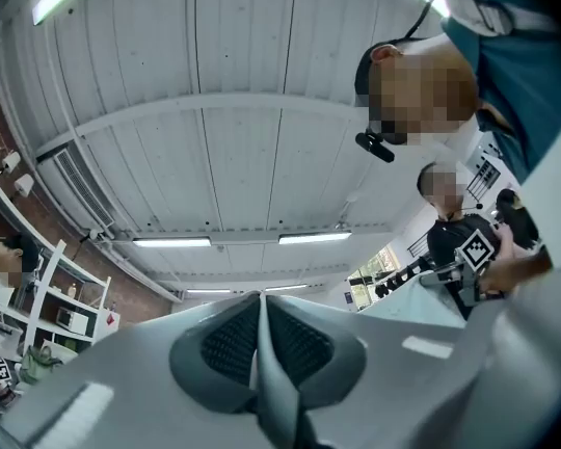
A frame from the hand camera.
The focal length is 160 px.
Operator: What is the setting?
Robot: An indoor workshop or lab-like room
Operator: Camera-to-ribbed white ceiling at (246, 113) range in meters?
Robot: 1.25
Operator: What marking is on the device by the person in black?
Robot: A black and white square marker
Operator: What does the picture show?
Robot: A wide-angle view from a gripper over a pale surface, looking up at a workshop-like room with a panelled ceiling, strip lights, shelves and several people with blurred faces.
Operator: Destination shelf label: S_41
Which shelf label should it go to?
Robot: It should go to the shelf labelled S_41.
